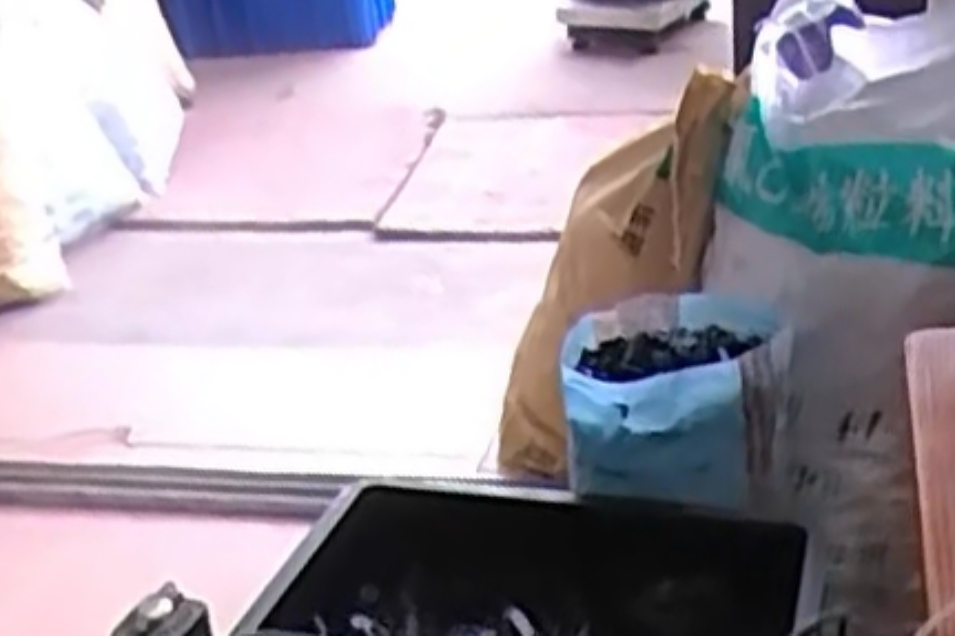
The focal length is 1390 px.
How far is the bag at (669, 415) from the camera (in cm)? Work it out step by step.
Opposite edges: (561, 396), (787, 396)
Real size: about 19.8 cm
Apparent size = 787 - 561 = 226 px
Depth = focal length * real size / apparent size = 1390 * 19.8 / 226 = 121.8 cm
